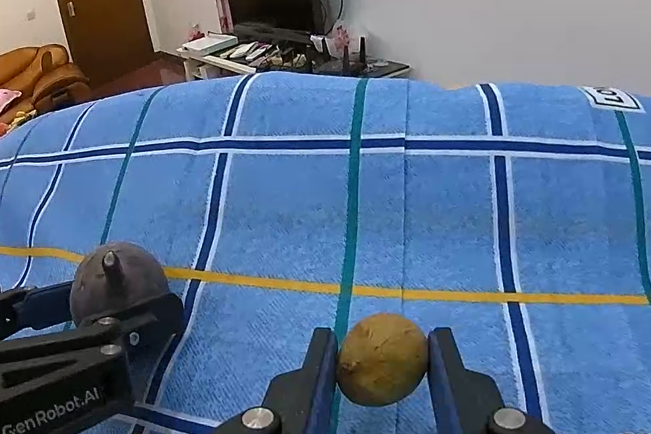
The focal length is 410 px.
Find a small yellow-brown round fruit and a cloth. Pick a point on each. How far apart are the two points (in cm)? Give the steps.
Small yellow-brown round fruit: pixel (382, 363), depth ≈ 10.8 cm
Cloth: pixel (486, 213), depth ≈ 19.6 cm
Offset across the image ≈ 6.9 cm
Depth offset = 19.6 − 10.8 = 8.8 cm
Distance = √(offset across the image² + depth offset²) = √(6.9² + 8.8²) = 11.2 cm
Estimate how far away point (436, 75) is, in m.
1.362
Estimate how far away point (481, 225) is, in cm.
19.6
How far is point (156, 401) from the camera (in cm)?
14.3
